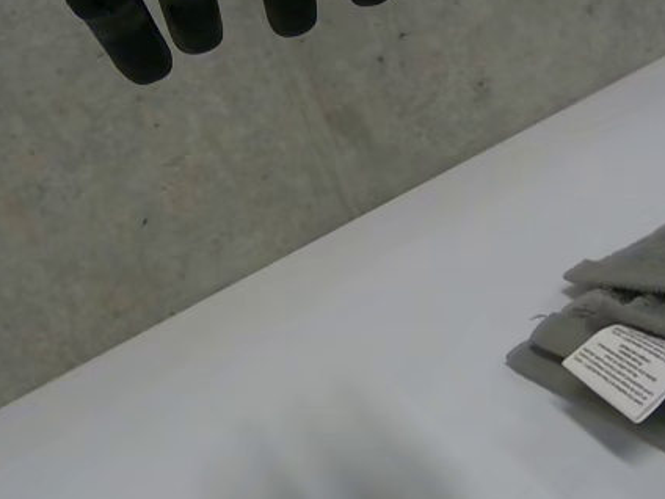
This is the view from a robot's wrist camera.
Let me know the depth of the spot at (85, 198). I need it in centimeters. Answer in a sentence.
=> Relative to the camera, the spot at (85, 198) sits at a depth of 61.8 centimeters.
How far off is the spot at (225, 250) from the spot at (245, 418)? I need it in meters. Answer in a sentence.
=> The straight-line distance between the spot at (245, 418) and the spot at (225, 250) is 0.311 meters.
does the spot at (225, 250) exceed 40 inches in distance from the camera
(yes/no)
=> No
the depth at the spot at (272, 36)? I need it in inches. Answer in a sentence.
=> In camera coordinates, the spot at (272, 36) has a depth of 25.7 inches.
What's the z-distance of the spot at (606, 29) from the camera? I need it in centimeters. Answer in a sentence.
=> Along the camera's viewing axis, the spot at (606, 29) is 79.4 centimeters out.
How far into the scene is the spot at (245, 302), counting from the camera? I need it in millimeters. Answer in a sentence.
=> The range from the camera to the spot at (245, 302) is 596 millimeters.
